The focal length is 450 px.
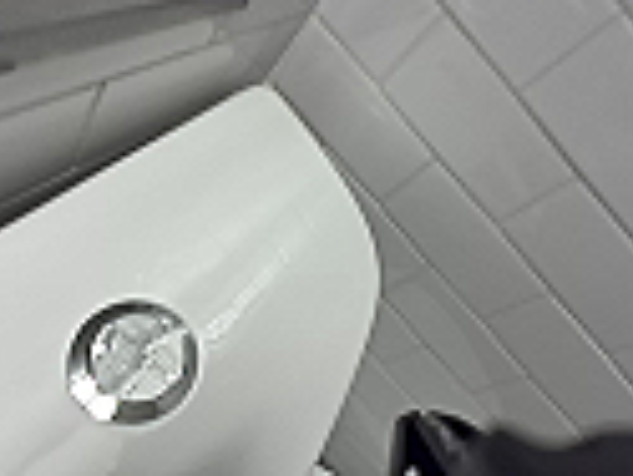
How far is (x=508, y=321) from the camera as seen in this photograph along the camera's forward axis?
16.89 inches

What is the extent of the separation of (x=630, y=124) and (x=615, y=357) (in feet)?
0.683

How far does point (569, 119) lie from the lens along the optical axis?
0.324m

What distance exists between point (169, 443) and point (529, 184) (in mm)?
315

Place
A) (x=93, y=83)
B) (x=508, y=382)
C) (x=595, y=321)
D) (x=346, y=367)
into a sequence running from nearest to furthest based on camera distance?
(x=93, y=83) → (x=346, y=367) → (x=595, y=321) → (x=508, y=382)

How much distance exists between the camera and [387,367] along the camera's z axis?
0.551m

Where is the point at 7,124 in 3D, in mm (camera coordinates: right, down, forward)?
(-145, -54, 222)

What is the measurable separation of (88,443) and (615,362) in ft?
1.358

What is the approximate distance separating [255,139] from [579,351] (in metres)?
0.346

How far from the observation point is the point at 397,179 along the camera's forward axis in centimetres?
42.5

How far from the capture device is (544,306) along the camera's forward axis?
0.401 metres

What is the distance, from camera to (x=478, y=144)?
36.9cm

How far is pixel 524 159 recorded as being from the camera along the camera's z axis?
1.159 ft

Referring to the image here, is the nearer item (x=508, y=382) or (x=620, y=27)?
(x=620, y=27)

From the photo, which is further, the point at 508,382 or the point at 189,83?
the point at 508,382

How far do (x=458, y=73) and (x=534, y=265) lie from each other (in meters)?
0.177

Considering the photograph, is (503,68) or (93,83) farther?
(503,68)

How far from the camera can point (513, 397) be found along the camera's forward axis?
0.469 m

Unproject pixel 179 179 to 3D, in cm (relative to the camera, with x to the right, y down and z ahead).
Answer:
(-8.9, -3.8, 30.4)

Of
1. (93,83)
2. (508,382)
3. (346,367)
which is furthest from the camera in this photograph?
(508,382)

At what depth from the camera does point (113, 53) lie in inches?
9.37

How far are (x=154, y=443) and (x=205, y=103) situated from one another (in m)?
0.274

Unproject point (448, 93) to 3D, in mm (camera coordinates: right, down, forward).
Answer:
(107, -117, 365)
